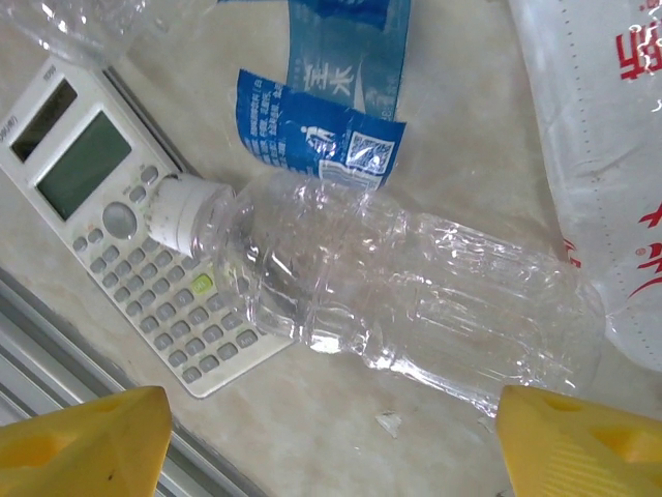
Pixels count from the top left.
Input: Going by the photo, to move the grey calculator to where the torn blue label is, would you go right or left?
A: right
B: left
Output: A
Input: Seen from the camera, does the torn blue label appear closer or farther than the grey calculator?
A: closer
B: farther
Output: A
